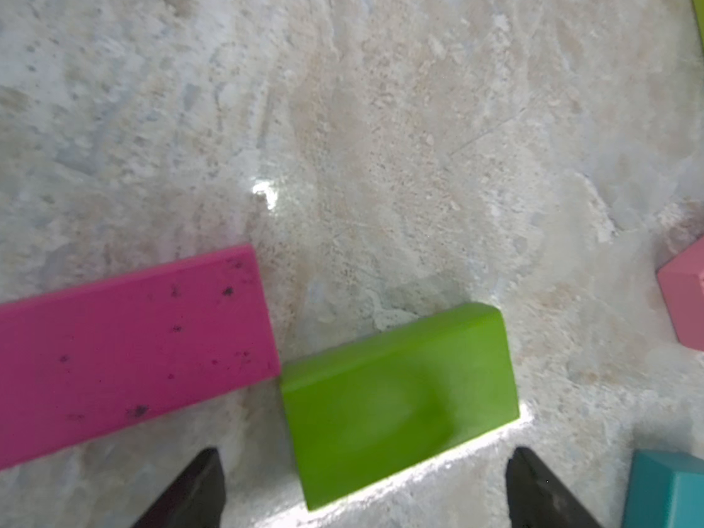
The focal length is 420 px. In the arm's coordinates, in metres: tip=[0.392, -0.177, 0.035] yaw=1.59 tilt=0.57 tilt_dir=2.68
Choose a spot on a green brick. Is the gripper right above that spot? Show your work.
Green brick: at (396, 403)
Spot straight below the gripper: (361, 451)
Gap right in the image ≈ 0.008 m
Gap up in the image ≈ 0.010 m
Image right, in the arm's axes = (cos(yaw), sin(yaw)) = (cos(1.59), sin(1.59)) = (-0.019, 1.000)
Image up, in the arm's axes = (-sin(yaw), cos(yaw)) = (-1.000, -0.019)
Move = gap right × image right + gap up × image up = 0.008 × (-0.019, 1.000) + 0.010 × (-1.000, -0.019) = (-0.010, 0.008) m
Goal = tip + move = (0.392, -0.177) + (-0.010, 0.008) = (0.382, -0.169) m
Distance to move = √((-0.010)² + 0.008²) = 0.013 m
Lined up (within 0.02 m)? 0.013 < 0.02, so yes
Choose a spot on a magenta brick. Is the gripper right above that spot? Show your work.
Magenta brick: at (98, 355)
Spot straight below the gripper: (361, 451)
Gap right in the image ≈ -0.056 m
Gap up in the image ≈ 0.026 m
Image right, in the arm's axes = (cos(yaw), sin(yaw)) = (cos(1.59), sin(1.59)) = (-0.019, 1.000)
Image up, in the arm's axes = (-sin(yaw), cos(yaw)) = (-1.000, -0.019)
Move = gap right × image right + gap up × image up = -0.056 × (-0.019, 1.000) + 0.026 × (-1.000, -0.019) = (-0.025, -0.056) m
Goal = tip + move = (0.392, -0.177) + (-0.025, -0.056) = (0.367, -0.233) m
Distance to move = √((-0.025)² + (-0.056)²) = 0.061 m
Lined up (within 0.02 m)? 0.061 ≥ 0.02, so no
